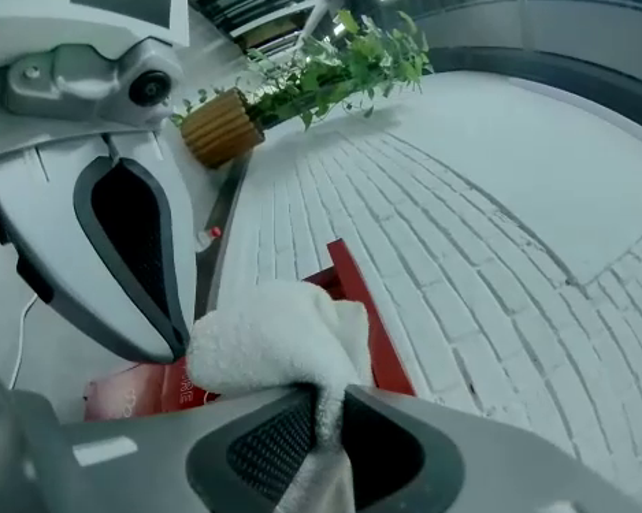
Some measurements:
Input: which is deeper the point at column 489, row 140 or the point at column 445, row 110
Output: point at column 445, row 110
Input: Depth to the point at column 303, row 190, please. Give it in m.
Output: 0.880
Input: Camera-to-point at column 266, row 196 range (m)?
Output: 0.998
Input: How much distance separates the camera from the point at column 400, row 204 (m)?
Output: 0.587
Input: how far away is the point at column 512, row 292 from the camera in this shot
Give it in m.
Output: 0.302
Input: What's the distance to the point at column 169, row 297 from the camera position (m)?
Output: 0.084
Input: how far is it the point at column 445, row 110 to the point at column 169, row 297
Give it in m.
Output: 1.619
